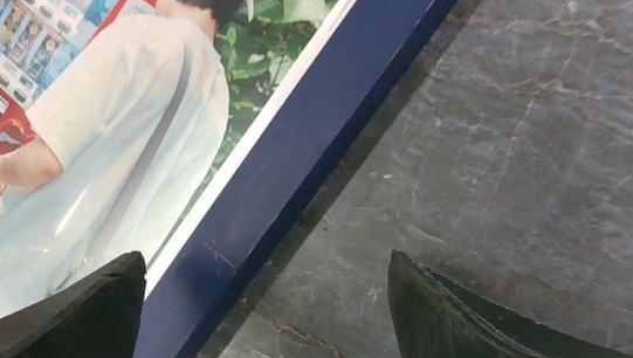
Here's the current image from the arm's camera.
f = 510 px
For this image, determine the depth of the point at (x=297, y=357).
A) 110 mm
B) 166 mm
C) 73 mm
B
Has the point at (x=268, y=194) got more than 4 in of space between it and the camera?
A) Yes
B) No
A
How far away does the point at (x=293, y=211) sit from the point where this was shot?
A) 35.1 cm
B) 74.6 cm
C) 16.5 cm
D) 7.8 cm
C
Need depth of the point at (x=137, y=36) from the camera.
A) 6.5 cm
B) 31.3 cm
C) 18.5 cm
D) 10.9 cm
C
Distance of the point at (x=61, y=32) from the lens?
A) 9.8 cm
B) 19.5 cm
B
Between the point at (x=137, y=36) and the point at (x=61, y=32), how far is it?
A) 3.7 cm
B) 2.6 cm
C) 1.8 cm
A
